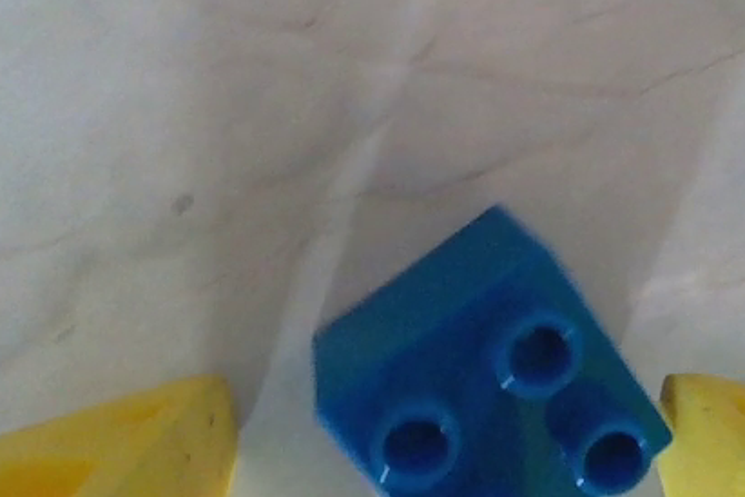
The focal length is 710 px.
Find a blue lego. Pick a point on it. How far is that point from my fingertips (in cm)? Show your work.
Where the fingertips would meet: pixel (443, 413), depth ≈ 9.3 cm
Blue lego: pixel (474, 387), depth ≈ 7.7 cm
Forward = object depth - fingertip depth = 7.7 - 9.3 = -1.6 cm
Right of the fingertips ≈ 0.3 cm
Down from the fingertips ≈ -0.9 cm
Straight-line distance = sqrt(forward^2 + right^2 + down^2) = sqrt((-1.6)^2 + 0.3^2 + (-0.9)^2) = 1.9 cm
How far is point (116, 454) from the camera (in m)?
0.069
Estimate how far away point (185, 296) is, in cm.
9.1
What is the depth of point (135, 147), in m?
0.087
